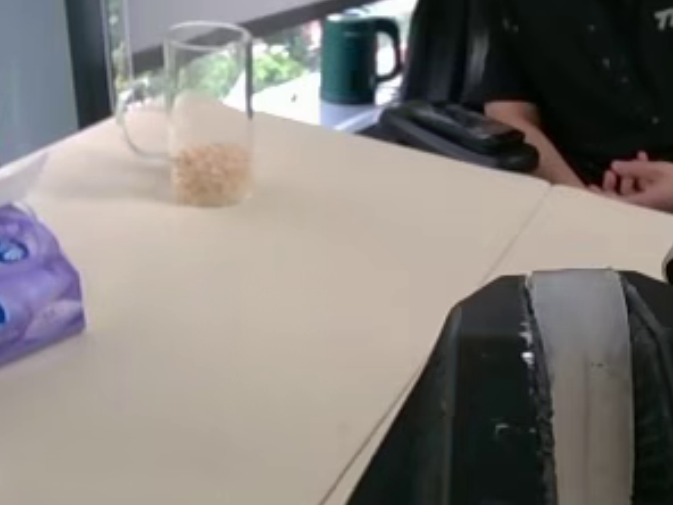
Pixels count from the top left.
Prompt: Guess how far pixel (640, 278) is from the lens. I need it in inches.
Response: 3.6

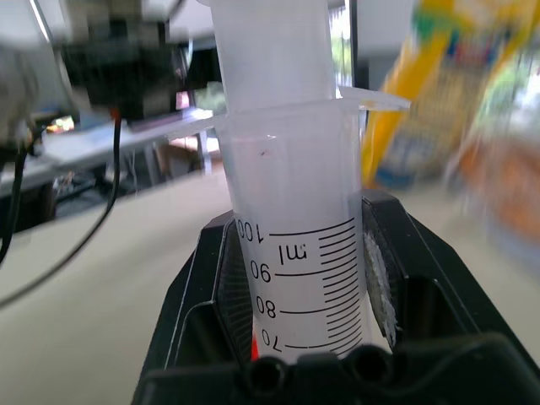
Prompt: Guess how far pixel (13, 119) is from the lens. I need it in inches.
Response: 9.9

